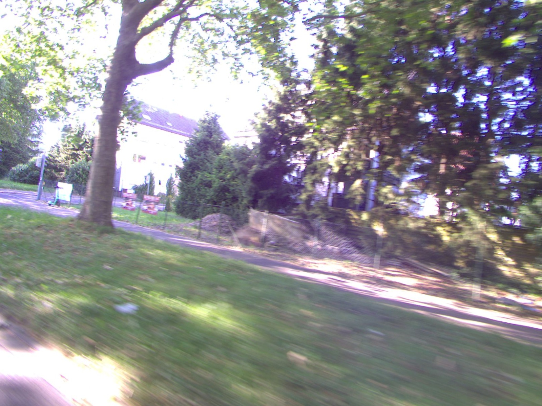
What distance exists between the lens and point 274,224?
14.6 m

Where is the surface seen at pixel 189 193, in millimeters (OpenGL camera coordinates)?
(-6117, 715, -25651)

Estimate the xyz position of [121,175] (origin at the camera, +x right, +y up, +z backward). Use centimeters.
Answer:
(-1999, 351, -4651)

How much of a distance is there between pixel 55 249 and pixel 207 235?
9.51m

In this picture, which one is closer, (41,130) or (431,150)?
(431,150)

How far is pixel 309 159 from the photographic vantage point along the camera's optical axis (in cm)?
1801

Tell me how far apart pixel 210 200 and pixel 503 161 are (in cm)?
1754

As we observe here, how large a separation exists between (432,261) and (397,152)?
13.8ft

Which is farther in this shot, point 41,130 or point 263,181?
point 41,130

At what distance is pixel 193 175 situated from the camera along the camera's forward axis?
2541 cm

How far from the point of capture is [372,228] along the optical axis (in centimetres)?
1406

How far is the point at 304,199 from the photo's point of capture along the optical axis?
52.7 ft

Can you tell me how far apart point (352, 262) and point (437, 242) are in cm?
313

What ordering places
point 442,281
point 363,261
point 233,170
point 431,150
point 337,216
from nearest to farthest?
point 442,281 < point 431,150 < point 363,261 < point 337,216 < point 233,170

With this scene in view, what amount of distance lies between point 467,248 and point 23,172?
197ft

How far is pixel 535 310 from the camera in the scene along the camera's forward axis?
26.3 feet

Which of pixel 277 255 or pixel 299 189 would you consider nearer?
pixel 277 255

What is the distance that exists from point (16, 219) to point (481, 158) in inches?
622

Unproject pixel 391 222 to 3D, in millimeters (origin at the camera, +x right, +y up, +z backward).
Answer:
(5155, -799, -14012)

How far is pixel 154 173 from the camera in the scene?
49713 mm

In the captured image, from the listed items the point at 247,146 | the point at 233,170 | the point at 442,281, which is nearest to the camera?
the point at 442,281

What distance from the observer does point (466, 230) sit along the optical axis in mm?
10165

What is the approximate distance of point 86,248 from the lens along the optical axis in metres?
7.15
